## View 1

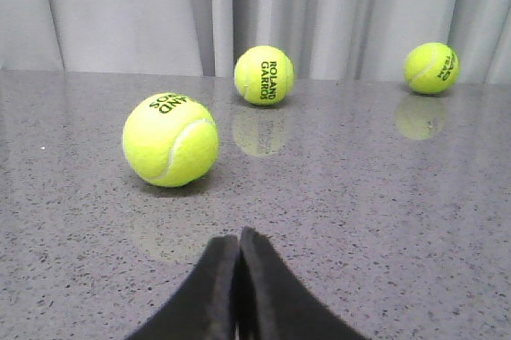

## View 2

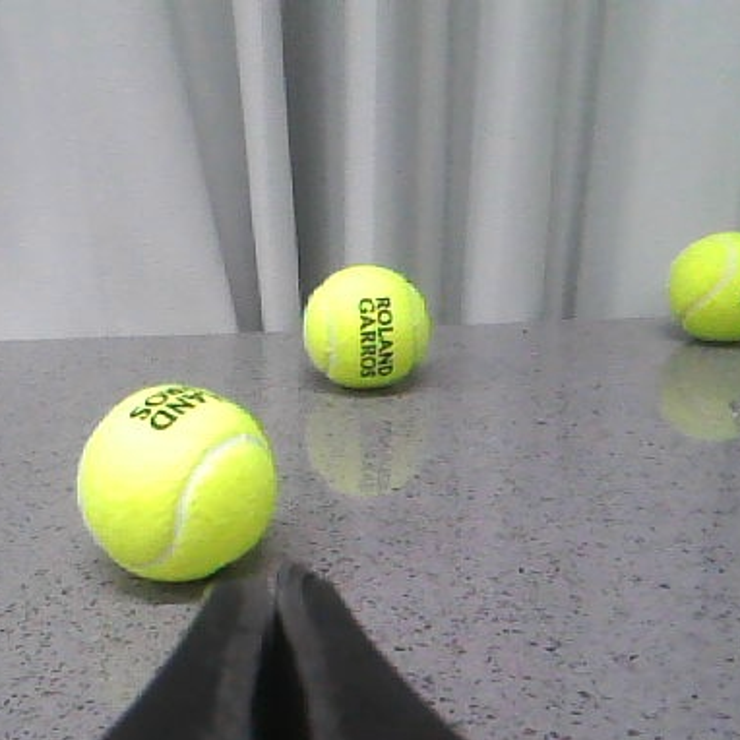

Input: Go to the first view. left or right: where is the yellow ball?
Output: left
